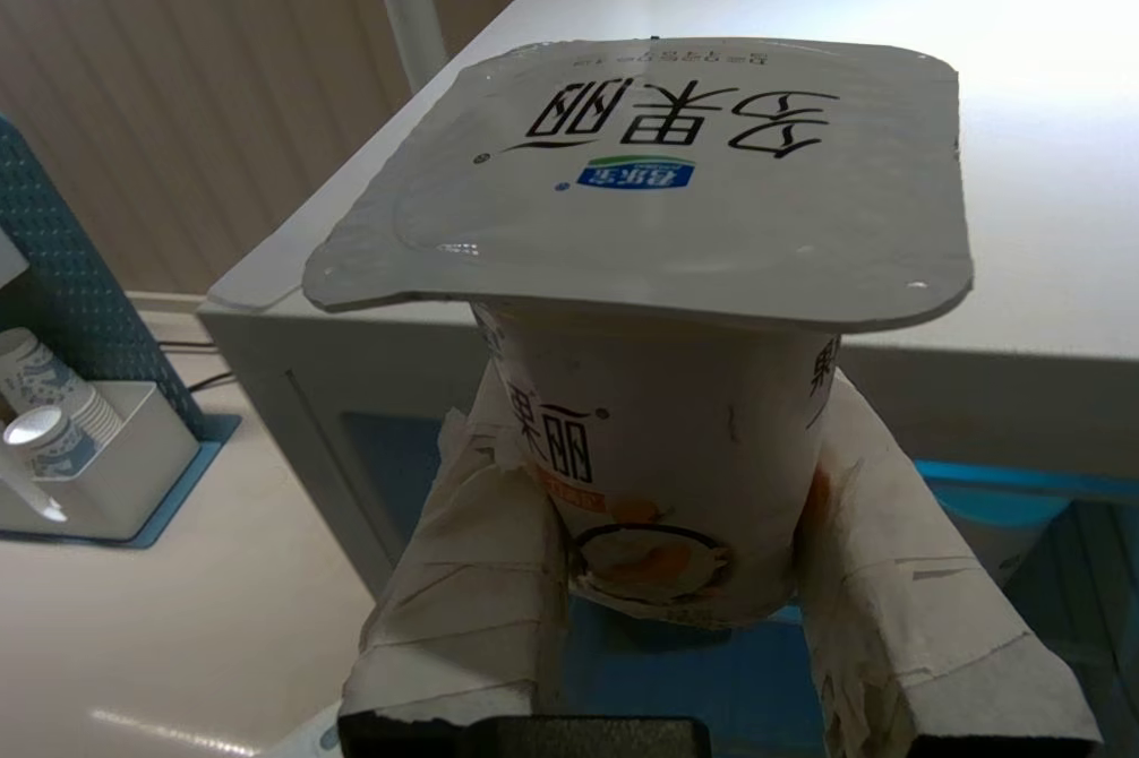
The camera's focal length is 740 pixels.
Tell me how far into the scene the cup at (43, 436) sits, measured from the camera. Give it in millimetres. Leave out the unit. 699
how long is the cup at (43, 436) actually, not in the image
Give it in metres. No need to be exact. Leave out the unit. 0.07
